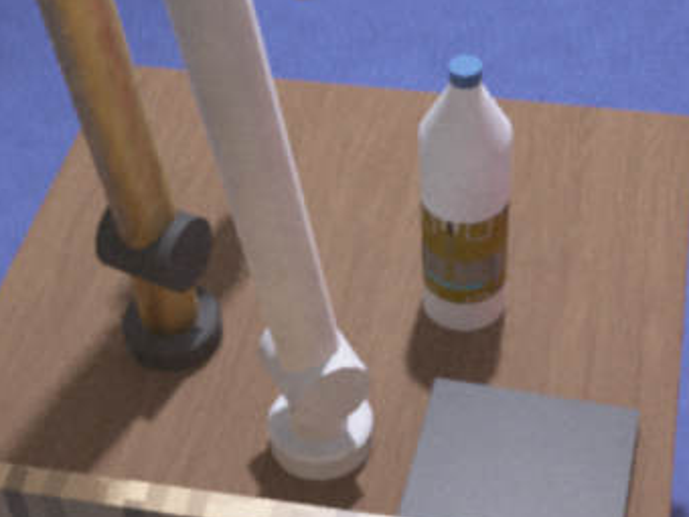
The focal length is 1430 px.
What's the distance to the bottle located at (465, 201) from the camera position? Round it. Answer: It's roughly 1.4 m from the lens.
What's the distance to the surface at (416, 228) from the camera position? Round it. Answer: It's roughly 1.6 m from the lens.
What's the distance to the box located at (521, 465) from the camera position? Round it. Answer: It's roughly 1.3 m from the lens.
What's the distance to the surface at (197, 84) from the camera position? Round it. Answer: It's roughly 1.0 m from the lens.
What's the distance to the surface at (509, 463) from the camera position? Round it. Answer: It's roughly 1.3 m from the lens.
